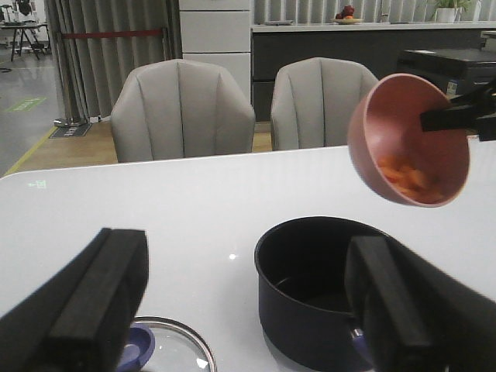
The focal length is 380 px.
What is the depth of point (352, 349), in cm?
35.4
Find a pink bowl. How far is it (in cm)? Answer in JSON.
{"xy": [384, 128], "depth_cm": 41.8}
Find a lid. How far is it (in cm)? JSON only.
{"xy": [181, 350], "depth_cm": 40.7}
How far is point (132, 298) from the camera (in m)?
0.09
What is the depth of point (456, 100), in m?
0.39
